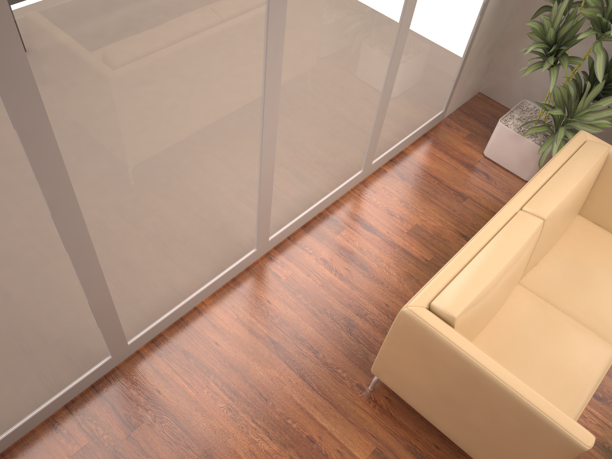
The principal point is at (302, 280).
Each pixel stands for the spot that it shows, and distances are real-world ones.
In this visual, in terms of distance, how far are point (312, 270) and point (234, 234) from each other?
622 millimetres

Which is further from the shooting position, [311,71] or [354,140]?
[354,140]

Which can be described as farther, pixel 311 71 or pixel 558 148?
pixel 558 148

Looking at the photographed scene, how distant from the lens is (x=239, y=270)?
3137mm

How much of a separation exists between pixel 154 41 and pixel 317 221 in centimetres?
194

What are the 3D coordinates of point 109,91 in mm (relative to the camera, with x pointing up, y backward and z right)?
(599, -1672, -610)

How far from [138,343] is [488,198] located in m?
2.59

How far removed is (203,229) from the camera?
102 inches

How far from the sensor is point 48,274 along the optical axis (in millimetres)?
1966

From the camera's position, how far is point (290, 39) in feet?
7.16

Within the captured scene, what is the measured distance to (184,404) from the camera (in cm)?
268

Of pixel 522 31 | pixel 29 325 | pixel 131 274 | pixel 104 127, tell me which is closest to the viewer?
pixel 104 127

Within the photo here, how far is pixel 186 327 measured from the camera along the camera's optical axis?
2938 millimetres

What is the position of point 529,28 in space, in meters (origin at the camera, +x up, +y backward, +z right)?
(1.90, -3.98, 1.71)

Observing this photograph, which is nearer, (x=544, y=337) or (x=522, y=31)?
(x=544, y=337)

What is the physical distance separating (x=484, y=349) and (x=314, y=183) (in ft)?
4.53

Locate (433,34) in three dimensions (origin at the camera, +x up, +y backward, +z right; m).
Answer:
(1.48, -3.17, 0.79)

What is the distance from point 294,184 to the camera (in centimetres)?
301

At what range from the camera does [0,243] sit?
67.5 inches

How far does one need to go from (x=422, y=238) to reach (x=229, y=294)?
1.34 meters

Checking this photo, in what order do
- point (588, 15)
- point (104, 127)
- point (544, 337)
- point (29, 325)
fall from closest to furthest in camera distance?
1. point (104, 127)
2. point (29, 325)
3. point (544, 337)
4. point (588, 15)

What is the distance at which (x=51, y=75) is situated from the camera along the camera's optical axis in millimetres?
1489

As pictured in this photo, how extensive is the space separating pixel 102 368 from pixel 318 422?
1128mm
